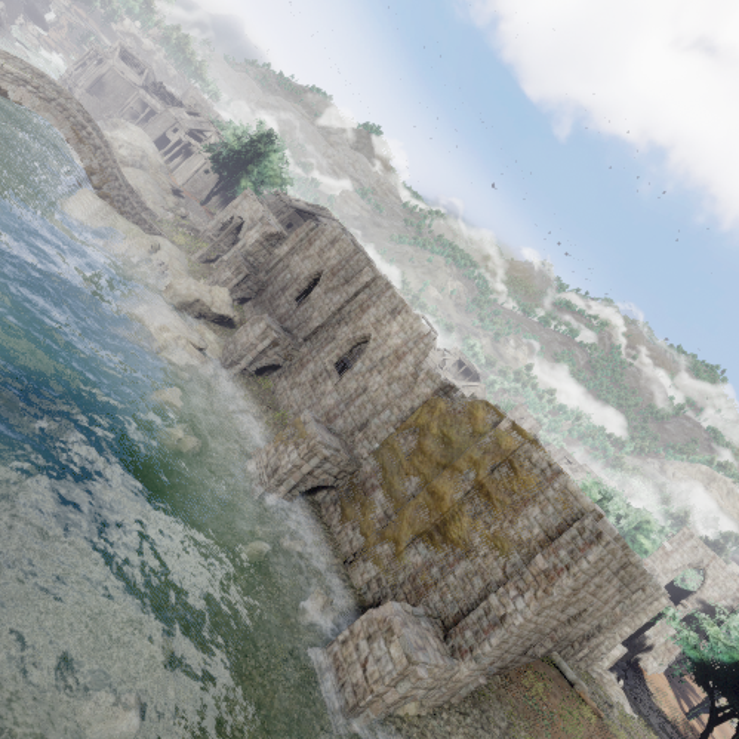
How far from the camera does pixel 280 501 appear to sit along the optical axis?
22.2m

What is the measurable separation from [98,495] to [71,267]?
51.4 feet

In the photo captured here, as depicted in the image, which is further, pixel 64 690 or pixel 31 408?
pixel 31 408

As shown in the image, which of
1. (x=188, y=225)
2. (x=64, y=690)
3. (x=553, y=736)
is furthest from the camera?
(x=188, y=225)

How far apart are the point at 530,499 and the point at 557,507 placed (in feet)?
3.32

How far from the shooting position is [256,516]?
67.0 ft

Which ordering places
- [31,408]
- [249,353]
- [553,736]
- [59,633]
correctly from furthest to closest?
[249,353], [553,736], [31,408], [59,633]

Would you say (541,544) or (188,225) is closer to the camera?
(541,544)

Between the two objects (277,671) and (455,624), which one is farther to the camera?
(455,624)

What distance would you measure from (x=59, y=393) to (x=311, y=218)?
4498 cm

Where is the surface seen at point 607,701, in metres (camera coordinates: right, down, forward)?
(12.64, 17.40, 25.52)

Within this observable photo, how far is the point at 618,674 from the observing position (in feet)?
103

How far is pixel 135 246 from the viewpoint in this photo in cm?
3345

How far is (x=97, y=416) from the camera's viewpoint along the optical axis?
18688mm

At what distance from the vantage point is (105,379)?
2071 centimetres

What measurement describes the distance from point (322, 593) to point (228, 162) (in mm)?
52139

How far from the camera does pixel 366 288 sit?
29.7 metres

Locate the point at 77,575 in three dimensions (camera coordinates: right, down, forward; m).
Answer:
(-7.60, 5.34, 13.33)

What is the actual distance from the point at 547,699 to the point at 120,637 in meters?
16.4

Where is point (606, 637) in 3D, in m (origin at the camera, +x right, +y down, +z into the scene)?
(12.97, 14.51, 26.12)

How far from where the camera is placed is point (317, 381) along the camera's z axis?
2799 cm

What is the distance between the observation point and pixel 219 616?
15.4m

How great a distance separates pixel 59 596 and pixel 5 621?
1.38 metres
